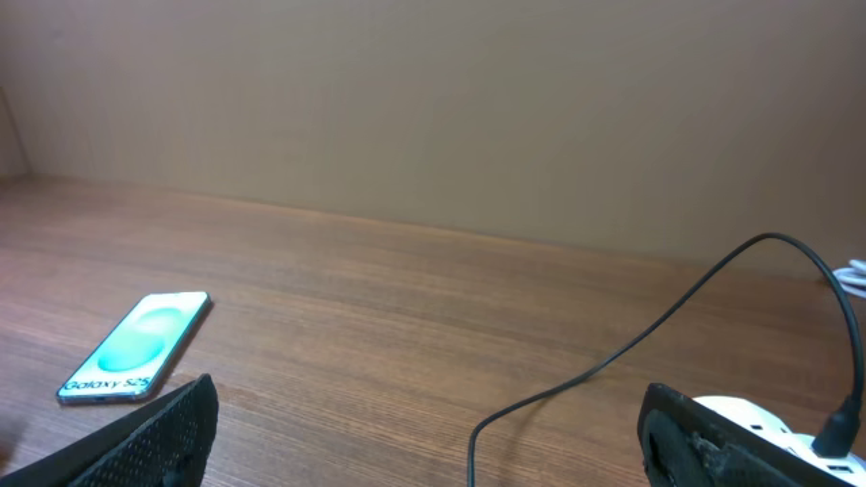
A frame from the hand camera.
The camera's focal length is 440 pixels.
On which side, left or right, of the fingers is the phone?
Should be left.
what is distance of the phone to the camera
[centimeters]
Looks like 34.7cm.
